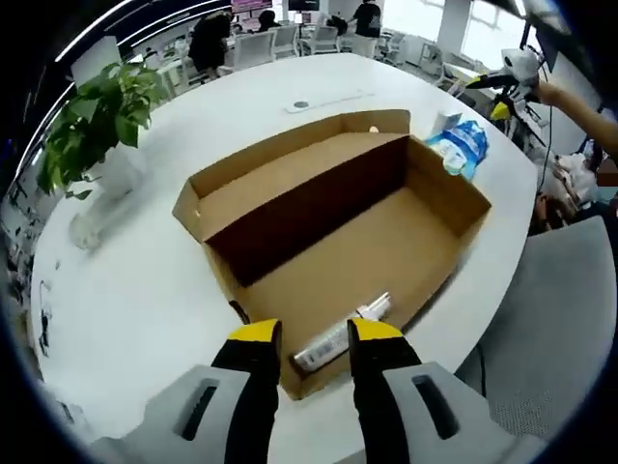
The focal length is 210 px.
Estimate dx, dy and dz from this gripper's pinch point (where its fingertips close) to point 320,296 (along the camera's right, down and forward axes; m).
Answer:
(0.007, 0.025, 0.100)

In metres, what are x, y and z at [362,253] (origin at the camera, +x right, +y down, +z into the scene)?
(0.058, 0.030, 0.250)

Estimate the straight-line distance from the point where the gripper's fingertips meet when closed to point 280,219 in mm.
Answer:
108

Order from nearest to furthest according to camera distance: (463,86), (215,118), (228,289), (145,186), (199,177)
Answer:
(228,289), (199,177), (145,186), (215,118), (463,86)

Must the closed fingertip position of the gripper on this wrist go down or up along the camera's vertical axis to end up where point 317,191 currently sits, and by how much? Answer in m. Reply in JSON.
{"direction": "up", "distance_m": 0.090}

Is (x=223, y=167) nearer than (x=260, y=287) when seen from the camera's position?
No

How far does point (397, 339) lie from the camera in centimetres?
8.1

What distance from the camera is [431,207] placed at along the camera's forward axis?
0.915 ft

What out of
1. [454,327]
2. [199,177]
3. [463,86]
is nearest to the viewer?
[454,327]

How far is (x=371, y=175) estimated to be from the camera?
0.253 metres

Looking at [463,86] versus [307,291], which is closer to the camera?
[307,291]

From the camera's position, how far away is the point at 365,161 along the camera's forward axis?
0.228 metres

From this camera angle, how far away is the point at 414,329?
0.204 metres

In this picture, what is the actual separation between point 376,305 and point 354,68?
35.64 inches

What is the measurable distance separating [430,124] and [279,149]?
407 mm

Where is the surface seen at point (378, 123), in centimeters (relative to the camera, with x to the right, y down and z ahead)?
(9.9, -17.1, 28.6)

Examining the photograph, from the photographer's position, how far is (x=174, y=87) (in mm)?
1886

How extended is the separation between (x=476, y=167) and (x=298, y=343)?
499mm

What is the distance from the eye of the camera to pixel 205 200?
257 mm

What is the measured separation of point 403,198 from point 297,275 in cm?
19.5

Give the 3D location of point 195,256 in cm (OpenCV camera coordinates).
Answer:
(-17.0, 3.8, 25.0)

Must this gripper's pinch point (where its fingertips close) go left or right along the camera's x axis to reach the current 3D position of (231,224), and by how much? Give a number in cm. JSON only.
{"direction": "left", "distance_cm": 7.3}

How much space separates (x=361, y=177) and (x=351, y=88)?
0.470 metres

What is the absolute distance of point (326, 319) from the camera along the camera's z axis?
21.1 centimetres

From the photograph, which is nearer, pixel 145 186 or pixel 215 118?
pixel 145 186

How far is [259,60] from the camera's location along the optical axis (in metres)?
1.458

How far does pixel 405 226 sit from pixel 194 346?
0.324 metres
